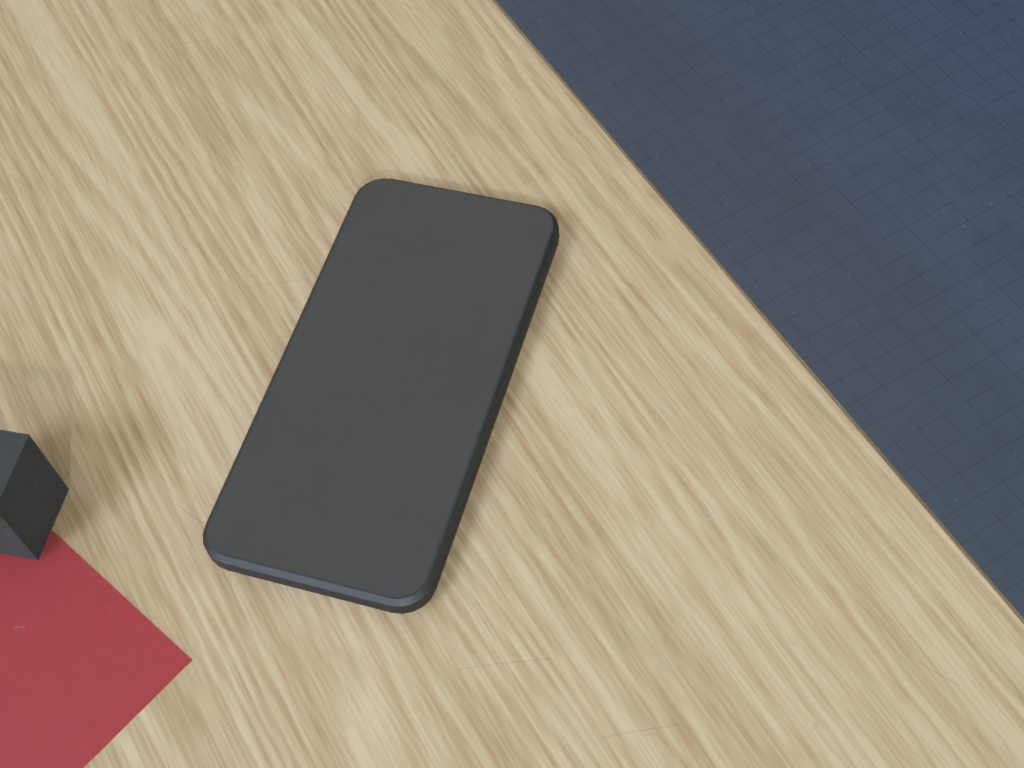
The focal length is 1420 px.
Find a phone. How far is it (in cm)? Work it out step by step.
Pixel: (385, 397)
Opposite edges: (284, 353), (493, 427)
Span in pixels = sqrt((493 - 284)^2 + (427 - 353)^2) = 222 px
True span: about 7.0 cm
Depth = focal length * true span / span in pixels = 1420 * 7.0 / 222 = 44.8 cm
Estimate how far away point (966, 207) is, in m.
1.44
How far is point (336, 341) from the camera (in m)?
0.43
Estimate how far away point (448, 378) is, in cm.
42.4
